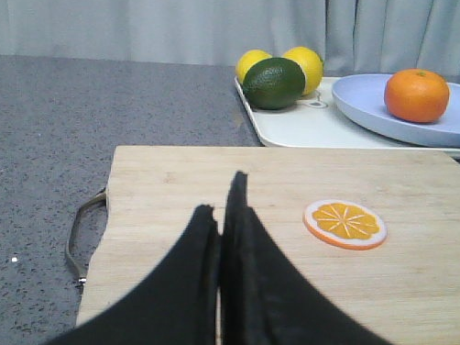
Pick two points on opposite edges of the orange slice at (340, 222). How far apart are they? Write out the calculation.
Real span ≈ 5.6 cm
Edges: (305, 212), (386, 236)
Apparent span = √((386 - 305)² + (236 - 212)²) = 84 px
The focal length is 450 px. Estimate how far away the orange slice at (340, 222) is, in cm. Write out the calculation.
Distance from the camera = focal length · real span / apparent span = 450 · 5.6 / 84 = 30.0 cm
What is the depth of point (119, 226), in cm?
30.0
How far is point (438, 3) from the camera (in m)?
0.786
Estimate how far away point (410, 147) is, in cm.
49.8
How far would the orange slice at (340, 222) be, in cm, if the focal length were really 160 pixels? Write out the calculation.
Distance from the camera = focal length · real span / apparent span = 160 · 5.6 / 84 = 10.7 cm
